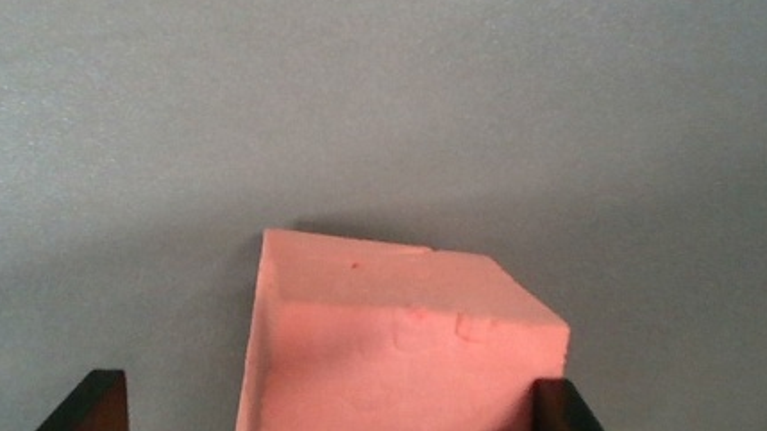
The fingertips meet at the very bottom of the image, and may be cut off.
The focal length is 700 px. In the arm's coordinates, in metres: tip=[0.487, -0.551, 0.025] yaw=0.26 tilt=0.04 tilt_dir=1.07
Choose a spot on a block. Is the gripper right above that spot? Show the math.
Block: at (396, 356)
Spot straight below the gripper: (332, 416)
Error right in the image ≈ 0.014 m
Error up in the image ≈ 0.023 m
Image right, in the arm's axes = (cos(yaw), sin(yaw)) = (cos(0.26), sin(0.26)) = (0.966, 0.257)
Image up, in the arm's axes = (-sin(yaw), cos(yaw)) = (-0.257, 0.966)
Move = error right × image right + error up × image up = 0.014 × (0.966, 0.257) + 0.023 × (-0.257, 0.966) = (0.008, 0.026) m
Target = tip + move = (0.487, -0.551) + (0.008, 0.026) = (0.495, -0.525) m
Distance to move = √(0.008² + 0.026²) = 0.027 m
Lined up (within 0.02 m)? 0.027 ≥ 0.02, so no
